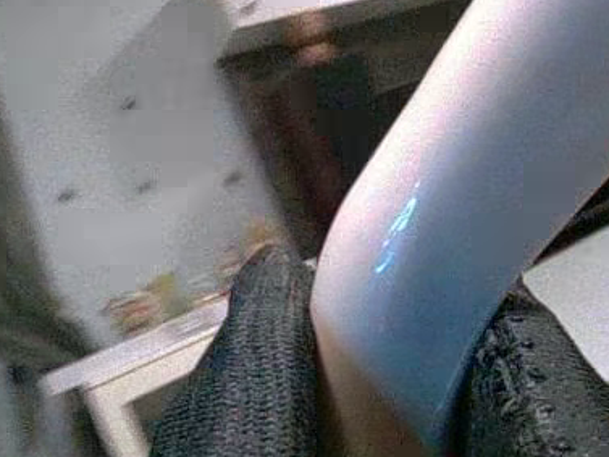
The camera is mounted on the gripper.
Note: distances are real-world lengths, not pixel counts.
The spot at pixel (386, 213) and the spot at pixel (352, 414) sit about 2 centimeters from each other.
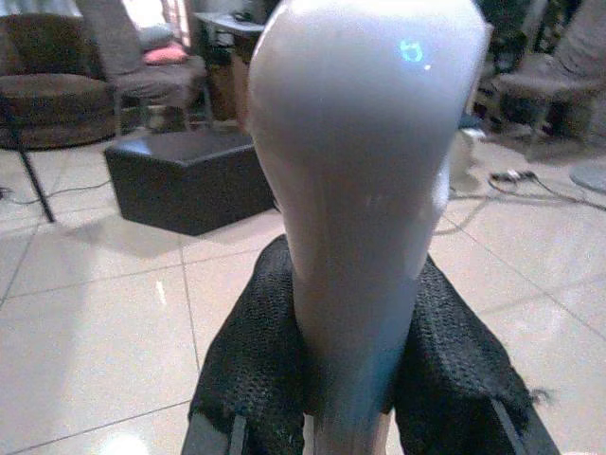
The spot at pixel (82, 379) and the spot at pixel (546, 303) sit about 122 centimeters from each other.
